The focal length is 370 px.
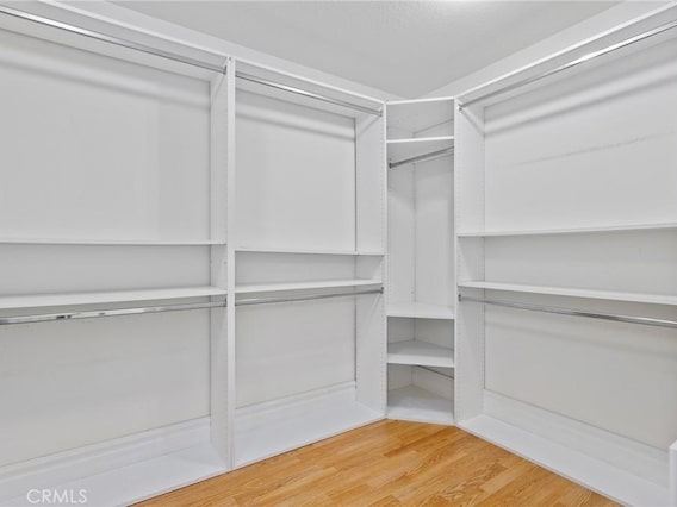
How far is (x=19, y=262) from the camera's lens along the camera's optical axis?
1.70 meters

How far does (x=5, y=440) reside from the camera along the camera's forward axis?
167cm

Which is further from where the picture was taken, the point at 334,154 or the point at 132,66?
the point at 334,154

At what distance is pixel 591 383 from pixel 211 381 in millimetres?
2164

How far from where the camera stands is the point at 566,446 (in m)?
2.19

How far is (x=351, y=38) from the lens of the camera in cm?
230

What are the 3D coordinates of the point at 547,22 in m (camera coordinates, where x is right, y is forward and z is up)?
(1.18, 2.17, 1.31)

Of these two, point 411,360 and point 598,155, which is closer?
point 598,155

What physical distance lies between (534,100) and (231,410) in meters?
2.56

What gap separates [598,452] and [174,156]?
287 cm

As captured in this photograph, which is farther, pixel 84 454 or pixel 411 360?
pixel 411 360

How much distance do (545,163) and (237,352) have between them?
224 cm

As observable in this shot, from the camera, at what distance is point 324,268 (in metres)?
2.73

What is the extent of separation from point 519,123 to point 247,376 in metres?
2.41

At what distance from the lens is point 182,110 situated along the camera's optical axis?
2.15 metres

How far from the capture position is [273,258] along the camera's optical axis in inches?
98.2

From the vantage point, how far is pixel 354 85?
2883 mm

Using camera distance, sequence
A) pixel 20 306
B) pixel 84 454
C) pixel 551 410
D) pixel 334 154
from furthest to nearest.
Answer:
pixel 334 154, pixel 551 410, pixel 84 454, pixel 20 306

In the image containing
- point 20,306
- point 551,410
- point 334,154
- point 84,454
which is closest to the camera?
point 20,306

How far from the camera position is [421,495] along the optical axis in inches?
70.4

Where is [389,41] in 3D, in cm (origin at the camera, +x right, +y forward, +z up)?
(31, 234, 132)

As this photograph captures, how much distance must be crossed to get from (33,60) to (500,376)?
3.23 m

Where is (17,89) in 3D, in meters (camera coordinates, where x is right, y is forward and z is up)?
(-1.53, 1.71, 0.78)
